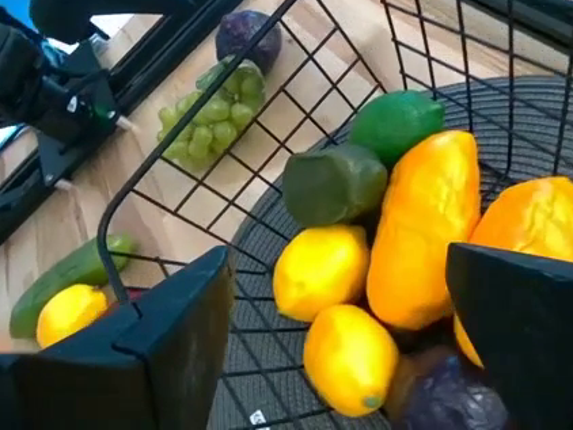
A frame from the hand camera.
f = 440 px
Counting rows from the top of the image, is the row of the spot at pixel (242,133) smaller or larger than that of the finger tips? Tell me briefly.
The row number is smaller for the spot at pixel (242,133).

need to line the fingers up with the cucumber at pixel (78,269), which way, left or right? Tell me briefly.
Looks like left.

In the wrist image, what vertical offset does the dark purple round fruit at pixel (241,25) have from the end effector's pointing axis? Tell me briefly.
Approximately 2.1 in up.

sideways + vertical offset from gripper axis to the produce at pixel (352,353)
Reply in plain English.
0.6 in right and 3.9 in down to line up with the produce at pixel (352,353).

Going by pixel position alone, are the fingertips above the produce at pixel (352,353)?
Yes.

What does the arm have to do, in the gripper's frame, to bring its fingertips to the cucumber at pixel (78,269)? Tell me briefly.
You'd move 8.3 in left, 5.9 in down and 9.6 in forward.

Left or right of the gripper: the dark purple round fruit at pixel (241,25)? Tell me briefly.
Left, I think.

